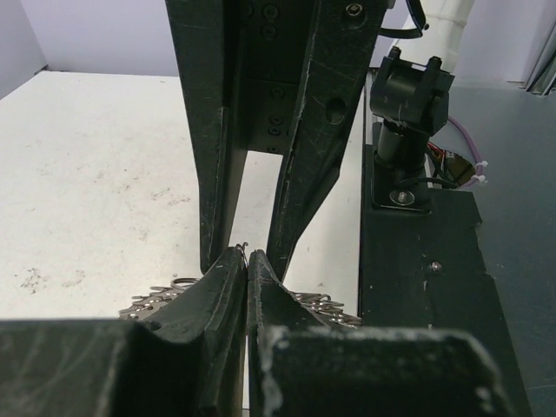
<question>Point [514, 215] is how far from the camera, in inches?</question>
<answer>18.4 in</answer>
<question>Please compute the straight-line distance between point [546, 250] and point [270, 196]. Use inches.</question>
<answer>12.6 in</answer>
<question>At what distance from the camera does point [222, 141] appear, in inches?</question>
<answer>5.9 in</answer>
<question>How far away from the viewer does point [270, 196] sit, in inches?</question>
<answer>19.5 in</answer>
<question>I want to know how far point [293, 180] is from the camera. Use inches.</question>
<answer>5.9 in</answer>
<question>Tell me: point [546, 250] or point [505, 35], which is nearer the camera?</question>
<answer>Point [546, 250]</answer>
